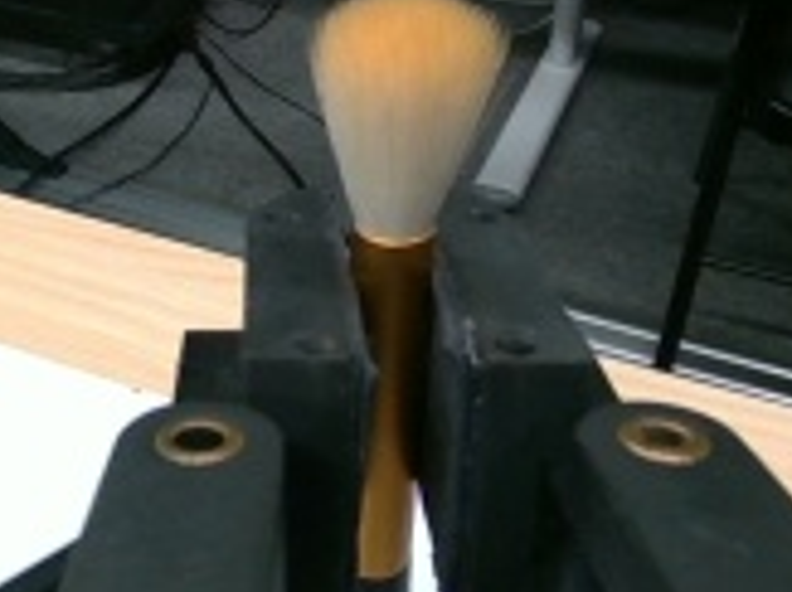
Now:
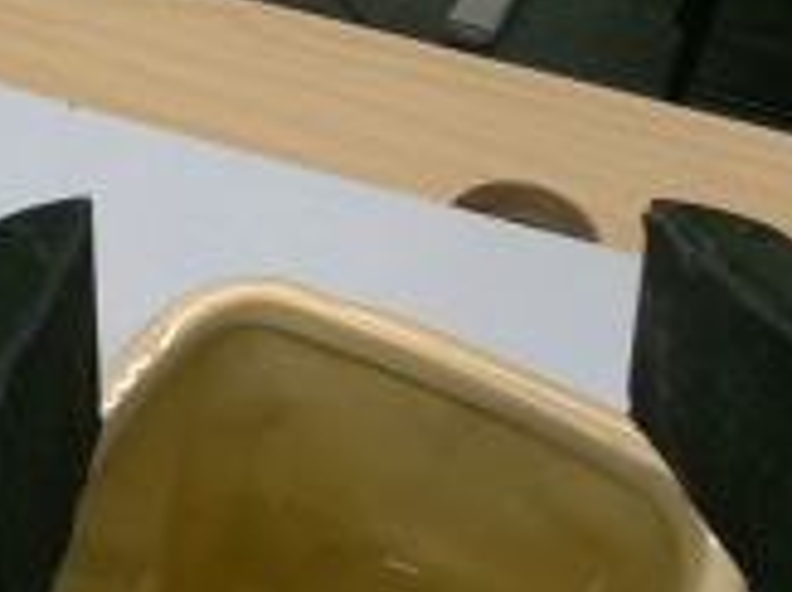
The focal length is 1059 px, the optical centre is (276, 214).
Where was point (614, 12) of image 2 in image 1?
[635, 169]
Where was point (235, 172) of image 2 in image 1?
hidden
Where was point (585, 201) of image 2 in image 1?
hidden
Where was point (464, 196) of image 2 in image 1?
hidden
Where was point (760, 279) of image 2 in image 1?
on the gripper
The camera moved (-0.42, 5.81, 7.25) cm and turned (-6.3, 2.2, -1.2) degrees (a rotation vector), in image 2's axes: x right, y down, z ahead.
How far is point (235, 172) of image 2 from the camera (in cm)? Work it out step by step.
Match in image 1: hidden, so can't triangulate
Estimated depth: about 32.4 cm
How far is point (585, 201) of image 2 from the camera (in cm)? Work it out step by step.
Match in image 1: hidden, so can't triangulate
Estimated depth: about 34.2 cm
